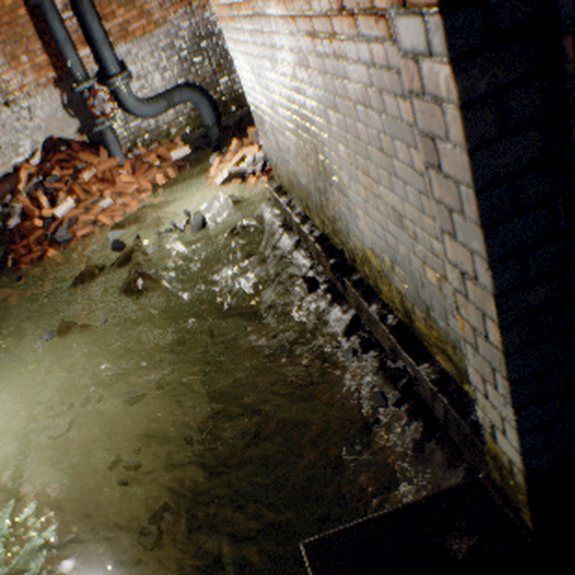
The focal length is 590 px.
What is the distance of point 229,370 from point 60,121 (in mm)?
6909

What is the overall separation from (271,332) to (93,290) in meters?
2.79

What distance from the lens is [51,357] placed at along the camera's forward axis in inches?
228

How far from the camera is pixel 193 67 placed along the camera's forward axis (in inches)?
418

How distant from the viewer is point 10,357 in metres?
6.05

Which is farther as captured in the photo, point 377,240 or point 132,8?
point 132,8

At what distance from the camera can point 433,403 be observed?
3089 mm

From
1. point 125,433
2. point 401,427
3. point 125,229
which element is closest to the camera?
point 401,427

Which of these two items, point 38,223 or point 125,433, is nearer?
point 125,433

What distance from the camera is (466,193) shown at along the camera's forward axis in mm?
1457

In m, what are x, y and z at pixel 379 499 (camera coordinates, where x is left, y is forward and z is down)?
(-0.46, 2.99, 1.10)

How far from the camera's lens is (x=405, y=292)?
128 inches

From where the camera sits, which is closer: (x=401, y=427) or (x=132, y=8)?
(x=401, y=427)

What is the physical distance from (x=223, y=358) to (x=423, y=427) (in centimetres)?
227

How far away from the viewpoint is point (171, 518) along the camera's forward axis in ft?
11.9

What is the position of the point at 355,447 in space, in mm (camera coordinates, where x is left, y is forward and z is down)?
(-377, 3361, 931)

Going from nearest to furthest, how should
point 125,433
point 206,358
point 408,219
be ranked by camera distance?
point 408,219, point 125,433, point 206,358

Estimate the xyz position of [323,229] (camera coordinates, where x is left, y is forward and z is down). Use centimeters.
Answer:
(-26, 496, -43)

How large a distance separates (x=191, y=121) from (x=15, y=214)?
11.9ft

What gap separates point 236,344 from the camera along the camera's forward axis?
5089mm

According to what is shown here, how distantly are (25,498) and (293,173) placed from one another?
11.5ft

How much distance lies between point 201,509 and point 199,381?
4.36 ft

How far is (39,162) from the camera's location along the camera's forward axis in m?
9.50
